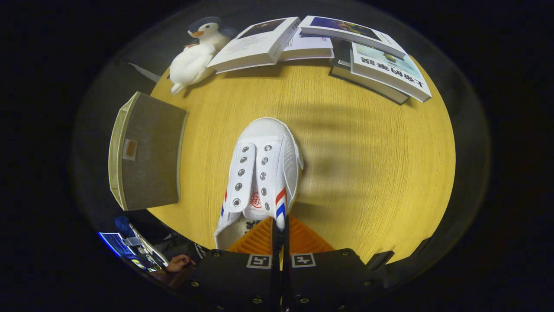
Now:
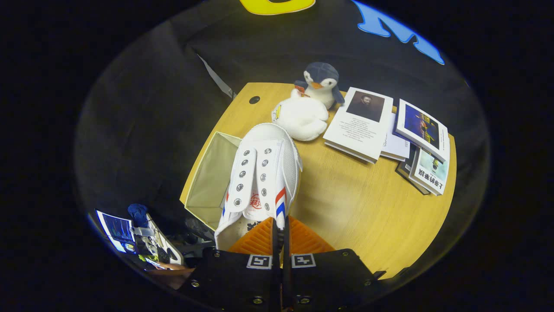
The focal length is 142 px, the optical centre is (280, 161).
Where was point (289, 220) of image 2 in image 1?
on the gripper
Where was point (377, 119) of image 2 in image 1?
[272, 29]
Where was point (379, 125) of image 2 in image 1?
[273, 31]
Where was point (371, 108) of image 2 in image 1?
[267, 27]
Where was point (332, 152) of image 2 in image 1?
[230, 80]
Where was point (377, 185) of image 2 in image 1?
[300, 96]
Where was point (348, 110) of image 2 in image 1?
[239, 37]
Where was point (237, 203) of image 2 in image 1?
moved
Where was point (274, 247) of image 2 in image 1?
on the gripper
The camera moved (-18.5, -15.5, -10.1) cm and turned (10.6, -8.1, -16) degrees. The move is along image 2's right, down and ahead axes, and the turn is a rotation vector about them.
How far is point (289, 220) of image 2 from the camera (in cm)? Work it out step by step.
In image 1: it moves with the camera, so can't triangulate
Estimated depth ≈ 12.4 cm
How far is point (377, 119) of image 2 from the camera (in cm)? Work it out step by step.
In image 1: (272, 29)
Lens distortion: too large to triangulate
Estimated depth ≈ 33.0 cm
